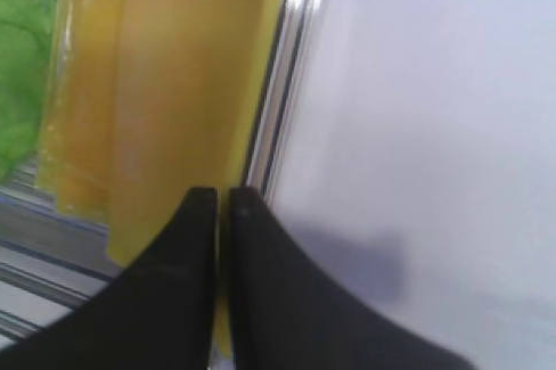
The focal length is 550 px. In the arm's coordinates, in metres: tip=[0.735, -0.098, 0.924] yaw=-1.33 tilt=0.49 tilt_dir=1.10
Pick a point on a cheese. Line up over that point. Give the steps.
Cheese: at (176, 63)
Where the gripper would land: (306, 171)
Offset right in the image ≈ -0.028 m
Offset up in the image ≈ 0.038 m
Image right, in the arm's axes = (cos(yaw), sin(yaw)) = (cos(-1.33), sin(-1.33)) = (0.238, -0.971)
Image up, in the arm's axes = (-sin(yaw), cos(yaw)) = (0.971, 0.238)
Move = offset right · image right + offset up · image up = -0.028 · (0.238, -0.971) + 0.038 · (0.971, 0.238) = (0.030, 0.036) m
Goal = tip + move = (0.735, -0.098) + (0.030, 0.036) = (0.765, -0.062) m
Distance to move = √(0.030² + 0.036²) = 0.047 m
Already lined up (within 0.02 m)? 0.047 ≥ 0.02, so no
